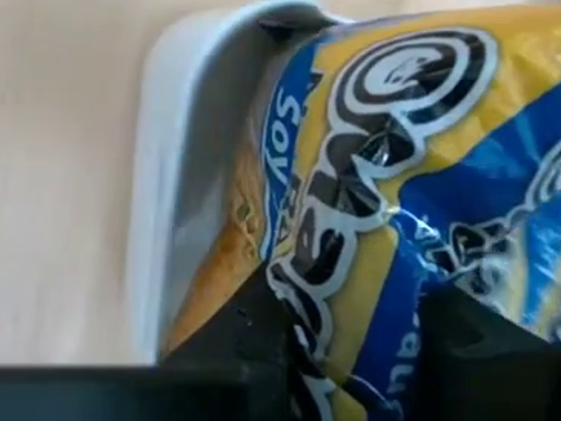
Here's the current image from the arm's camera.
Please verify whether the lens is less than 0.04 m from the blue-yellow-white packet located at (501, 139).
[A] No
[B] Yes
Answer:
A
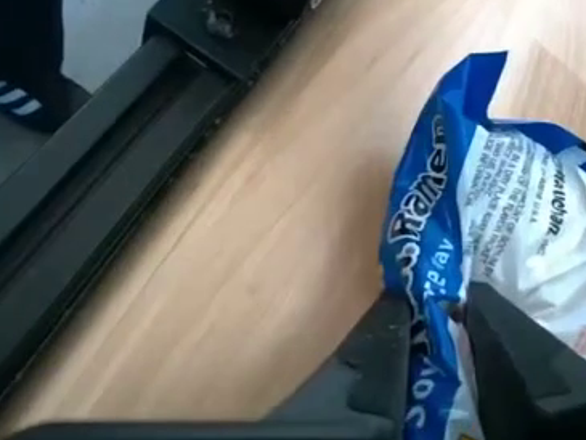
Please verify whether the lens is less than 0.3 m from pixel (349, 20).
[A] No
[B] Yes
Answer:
B
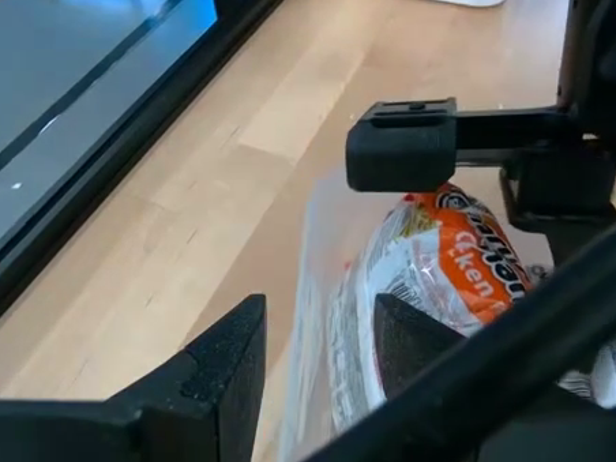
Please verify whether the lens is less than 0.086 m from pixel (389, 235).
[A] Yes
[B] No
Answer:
B
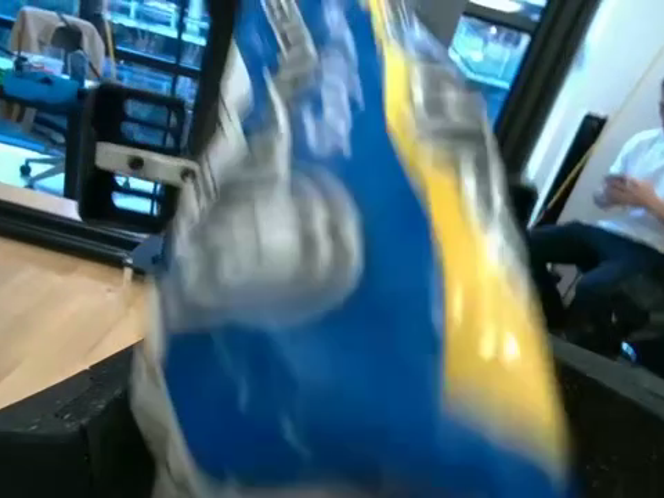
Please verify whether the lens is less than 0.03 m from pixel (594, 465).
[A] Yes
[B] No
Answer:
B
